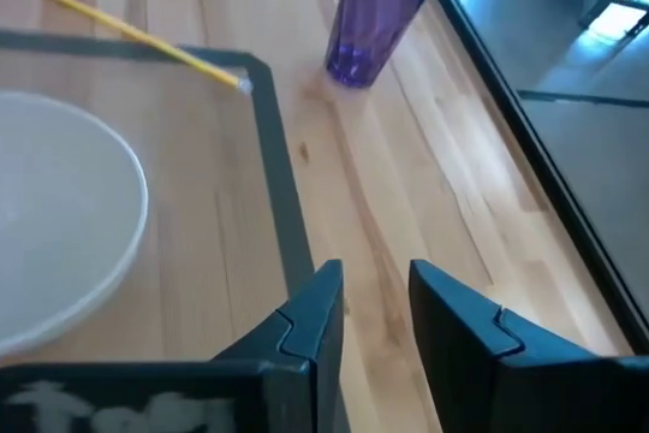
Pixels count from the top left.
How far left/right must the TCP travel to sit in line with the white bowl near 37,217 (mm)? left by 219 millimetres
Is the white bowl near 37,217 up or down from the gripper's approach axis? down
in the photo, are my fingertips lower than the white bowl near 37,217 yes
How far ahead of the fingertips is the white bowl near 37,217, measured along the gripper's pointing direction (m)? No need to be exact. 0.15 metres
